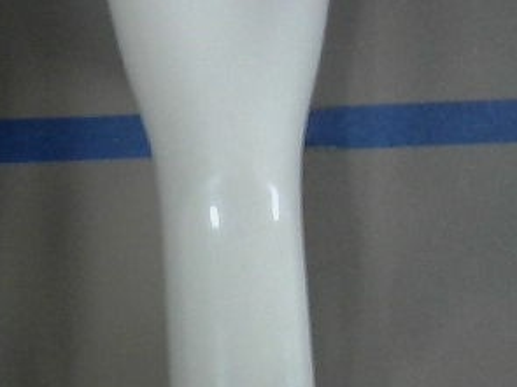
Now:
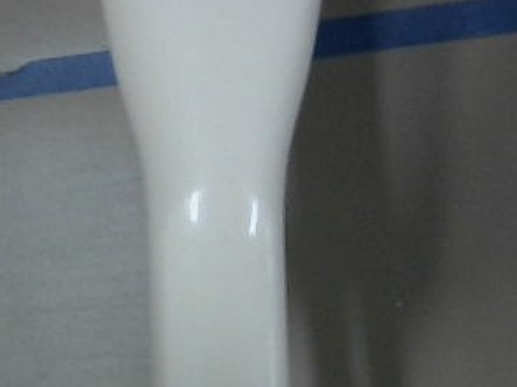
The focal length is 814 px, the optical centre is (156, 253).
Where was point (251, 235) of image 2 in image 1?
moved
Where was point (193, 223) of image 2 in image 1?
moved
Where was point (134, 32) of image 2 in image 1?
moved
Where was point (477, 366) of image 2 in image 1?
out of view
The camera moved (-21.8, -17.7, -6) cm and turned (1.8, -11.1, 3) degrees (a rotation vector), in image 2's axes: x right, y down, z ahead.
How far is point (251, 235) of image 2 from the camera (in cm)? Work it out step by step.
Same point in image 1: it moved, so can't triangulate
Depth ≈ 12.9 cm
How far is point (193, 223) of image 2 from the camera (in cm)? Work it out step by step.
Same point in image 1: it moved, so can't triangulate
Depth ≈ 12.9 cm
